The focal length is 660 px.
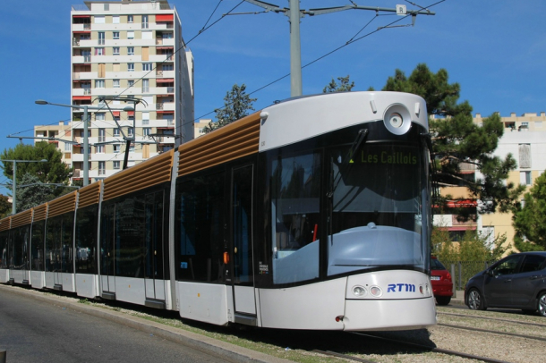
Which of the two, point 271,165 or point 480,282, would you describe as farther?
point 480,282

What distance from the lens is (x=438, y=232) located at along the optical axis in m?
33.8

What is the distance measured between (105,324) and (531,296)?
9.16 metres

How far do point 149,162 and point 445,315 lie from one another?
6.92 m

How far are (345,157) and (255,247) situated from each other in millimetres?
1802

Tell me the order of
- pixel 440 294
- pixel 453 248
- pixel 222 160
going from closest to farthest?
pixel 222 160
pixel 440 294
pixel 453 248

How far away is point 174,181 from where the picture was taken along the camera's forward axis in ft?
40.4

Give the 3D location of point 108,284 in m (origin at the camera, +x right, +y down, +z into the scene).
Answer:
(-4.12, 2.59, 16.43)

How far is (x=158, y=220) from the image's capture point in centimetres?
1298

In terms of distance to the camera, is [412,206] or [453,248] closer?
[412,206]

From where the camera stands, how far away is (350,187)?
8.17 meters

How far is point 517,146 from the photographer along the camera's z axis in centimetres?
6365

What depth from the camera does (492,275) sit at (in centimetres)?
1590

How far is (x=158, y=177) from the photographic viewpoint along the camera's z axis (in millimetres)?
13069

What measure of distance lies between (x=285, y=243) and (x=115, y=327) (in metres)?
5.28

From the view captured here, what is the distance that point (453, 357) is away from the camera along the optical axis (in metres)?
7.95

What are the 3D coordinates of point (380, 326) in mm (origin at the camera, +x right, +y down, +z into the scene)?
(1269, 1711, 7761)

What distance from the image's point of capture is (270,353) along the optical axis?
26.8 feet

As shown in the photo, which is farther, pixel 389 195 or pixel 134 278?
pixel 134 278

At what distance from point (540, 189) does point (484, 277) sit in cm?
2324

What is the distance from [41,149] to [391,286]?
7407cm

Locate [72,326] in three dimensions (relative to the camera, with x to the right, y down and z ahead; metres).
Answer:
(-3.82, 2.78, 12.52)

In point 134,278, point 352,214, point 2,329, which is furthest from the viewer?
point 134,278
